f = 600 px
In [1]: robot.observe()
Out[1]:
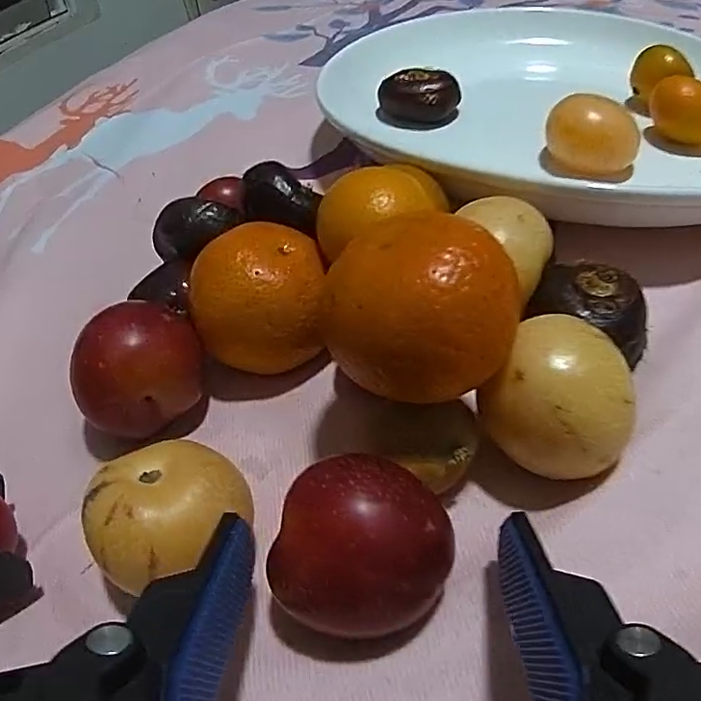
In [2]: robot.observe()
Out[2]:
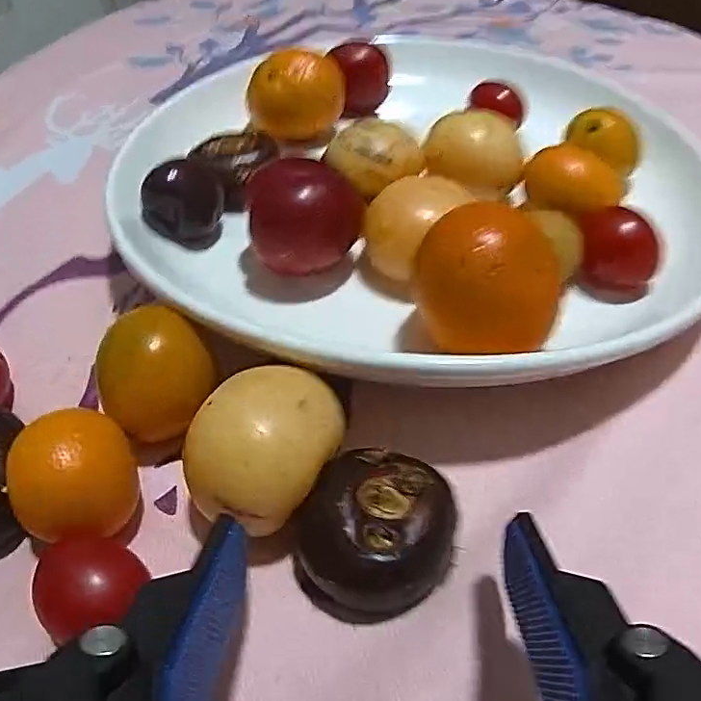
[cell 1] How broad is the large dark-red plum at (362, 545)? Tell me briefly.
About 35 millimetres across.

